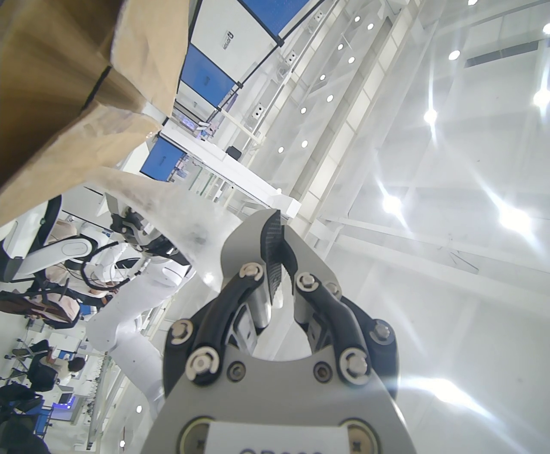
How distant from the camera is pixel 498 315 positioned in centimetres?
325.1

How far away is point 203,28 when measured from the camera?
2.72 m

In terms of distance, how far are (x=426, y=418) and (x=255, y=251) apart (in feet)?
19.17

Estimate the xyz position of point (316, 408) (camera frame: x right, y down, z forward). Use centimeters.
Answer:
(1.0, 4.9, 5.3)

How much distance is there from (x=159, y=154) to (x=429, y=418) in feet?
29.41

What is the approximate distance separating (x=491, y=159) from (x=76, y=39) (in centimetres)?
567.2

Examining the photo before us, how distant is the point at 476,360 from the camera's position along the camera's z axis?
3316mm

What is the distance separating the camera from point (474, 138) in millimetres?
3972

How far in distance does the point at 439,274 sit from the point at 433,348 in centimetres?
148.6

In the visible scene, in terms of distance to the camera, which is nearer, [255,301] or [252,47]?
[255,301]

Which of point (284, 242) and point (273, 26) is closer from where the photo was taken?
point (284, 242)

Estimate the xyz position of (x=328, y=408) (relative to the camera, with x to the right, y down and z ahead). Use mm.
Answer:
(13, 49, 53)

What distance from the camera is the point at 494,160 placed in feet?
11.94

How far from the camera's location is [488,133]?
148.61 inches

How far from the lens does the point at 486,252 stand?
3554mm

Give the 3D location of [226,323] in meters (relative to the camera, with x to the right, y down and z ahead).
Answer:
(-0.020, 0.035, 0.075)

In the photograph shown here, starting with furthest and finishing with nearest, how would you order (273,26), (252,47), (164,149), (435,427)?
(164,149)
(435,427)
(252,47)
(273,26)

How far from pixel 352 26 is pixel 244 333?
8909mm

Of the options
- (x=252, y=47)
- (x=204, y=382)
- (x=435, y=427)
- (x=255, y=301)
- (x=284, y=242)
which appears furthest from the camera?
(x=435, y=427)

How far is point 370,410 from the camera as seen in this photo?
0.170 ft

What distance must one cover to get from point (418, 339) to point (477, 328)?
1.09 metres

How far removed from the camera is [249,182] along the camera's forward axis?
267.02 inches
